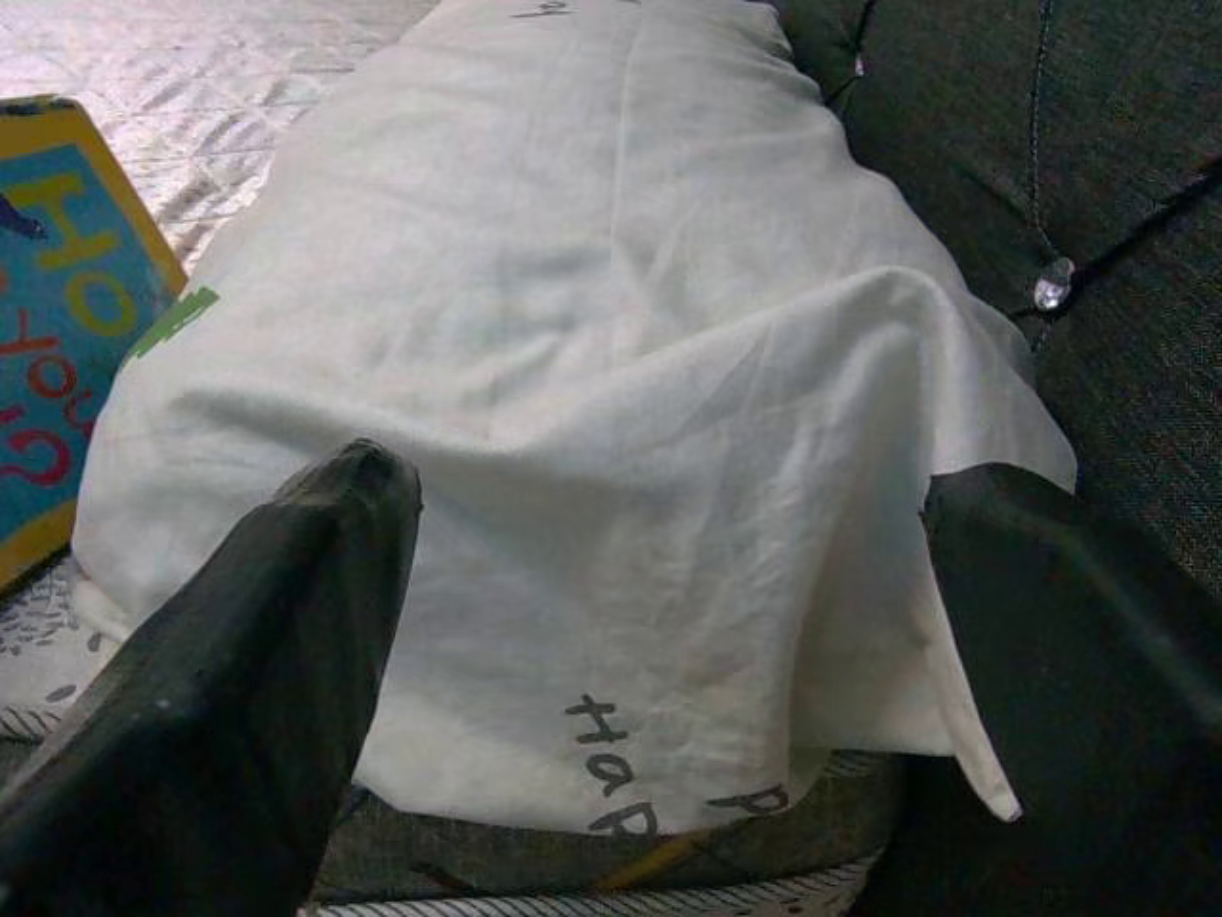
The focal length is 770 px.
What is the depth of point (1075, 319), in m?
0.245
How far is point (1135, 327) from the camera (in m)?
0.221
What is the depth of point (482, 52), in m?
0.370
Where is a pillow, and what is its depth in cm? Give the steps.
Location: (575, 256)
Opposite edges: (102, 417), (1047, 417)
Size in the image = 1047 − 102 = 945 px
Physical size ≈ 29.9 cm
Distance from the camera = focal length × physical size ÷ size in the image = 770 × 29.9 ÷ 945 = 24.4 cm
